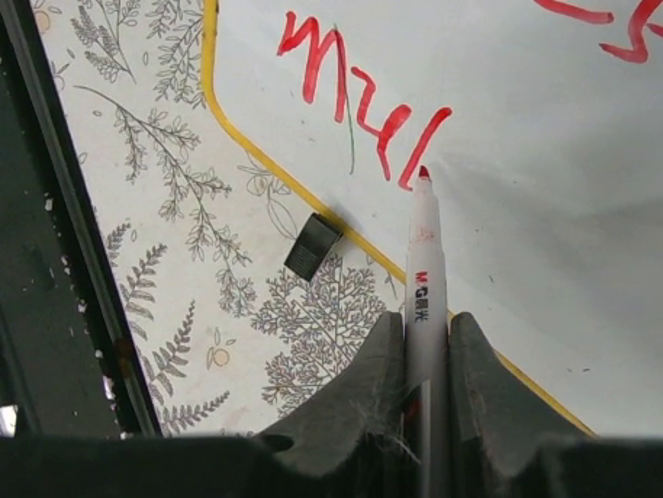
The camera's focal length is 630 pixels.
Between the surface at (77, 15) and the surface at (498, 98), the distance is 222 millimetres.
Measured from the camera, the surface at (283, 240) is 283 millimetres away.
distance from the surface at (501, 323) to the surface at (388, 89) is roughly 92 millimetres
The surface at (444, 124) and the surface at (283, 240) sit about 118 millimetres from each other.
